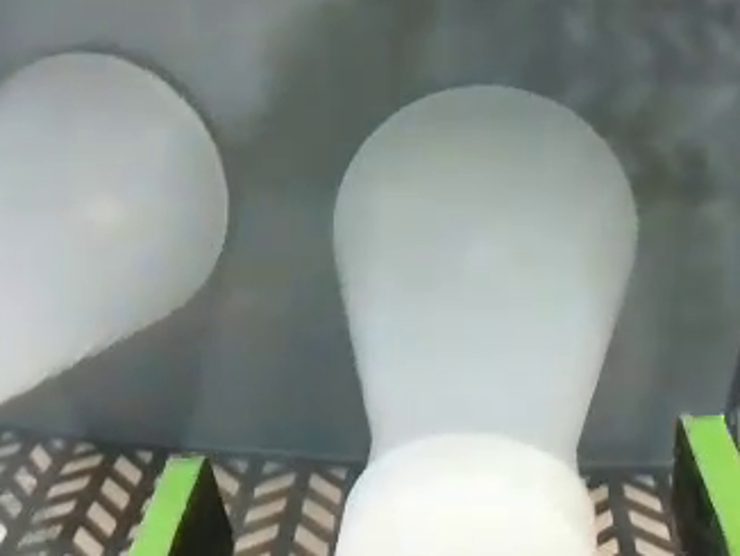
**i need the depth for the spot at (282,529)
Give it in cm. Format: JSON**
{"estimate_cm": 25.1}

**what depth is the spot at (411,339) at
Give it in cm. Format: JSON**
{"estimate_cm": 14.5}

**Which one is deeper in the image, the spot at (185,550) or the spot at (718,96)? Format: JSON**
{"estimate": "spot at (718,96)"}

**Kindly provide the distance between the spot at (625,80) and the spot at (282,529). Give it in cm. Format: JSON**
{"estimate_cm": 16.9}

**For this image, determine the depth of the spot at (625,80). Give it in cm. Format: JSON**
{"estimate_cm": 21.3}

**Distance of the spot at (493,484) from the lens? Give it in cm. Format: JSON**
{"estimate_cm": 10.9}

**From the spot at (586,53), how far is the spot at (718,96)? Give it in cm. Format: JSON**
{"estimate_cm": 4.0}

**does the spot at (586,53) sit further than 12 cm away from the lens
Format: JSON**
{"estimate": true}

